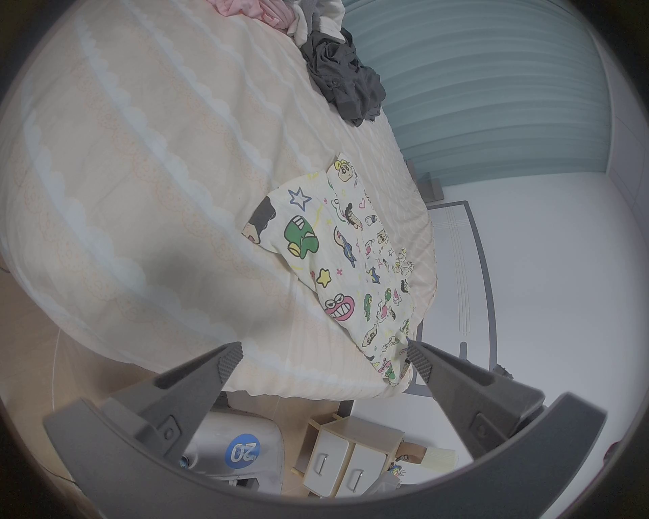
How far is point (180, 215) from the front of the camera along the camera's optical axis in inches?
4.07

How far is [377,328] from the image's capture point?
326 millimetres

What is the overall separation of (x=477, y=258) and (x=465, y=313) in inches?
16.04

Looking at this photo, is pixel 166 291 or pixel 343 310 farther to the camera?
pixel 343 310

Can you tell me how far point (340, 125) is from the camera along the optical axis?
0.33 m

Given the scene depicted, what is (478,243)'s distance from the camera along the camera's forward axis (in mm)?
996

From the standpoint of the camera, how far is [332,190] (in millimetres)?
227

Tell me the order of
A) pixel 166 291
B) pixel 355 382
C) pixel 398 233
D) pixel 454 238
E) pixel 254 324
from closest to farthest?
1. pixel 166 291
2. pixel 254 324
3. pixel 355 382
4. pixel 398 233
5. pixel 454 238

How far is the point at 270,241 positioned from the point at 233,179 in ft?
0.22

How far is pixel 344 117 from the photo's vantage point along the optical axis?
0.35m

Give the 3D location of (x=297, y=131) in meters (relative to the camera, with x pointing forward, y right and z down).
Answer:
(0.217, -0.037, -0.186)

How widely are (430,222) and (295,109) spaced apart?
1.02 m

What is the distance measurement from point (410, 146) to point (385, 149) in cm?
96.7

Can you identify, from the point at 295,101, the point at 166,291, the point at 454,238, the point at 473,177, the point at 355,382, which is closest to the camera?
the point at 166,291

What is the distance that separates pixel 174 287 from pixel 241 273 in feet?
0.18

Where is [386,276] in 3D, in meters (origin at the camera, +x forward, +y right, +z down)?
(0.418, 0.155, 0.040)

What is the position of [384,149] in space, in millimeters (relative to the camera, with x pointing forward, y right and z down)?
(661, 267, -484)

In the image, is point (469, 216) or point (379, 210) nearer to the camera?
point (379, 210)

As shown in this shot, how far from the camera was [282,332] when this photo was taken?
173 millimetres

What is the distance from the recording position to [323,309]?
0.748ft

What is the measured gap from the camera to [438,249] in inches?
45.27

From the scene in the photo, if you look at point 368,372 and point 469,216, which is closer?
point 368,372

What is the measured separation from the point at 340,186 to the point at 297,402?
0.95m
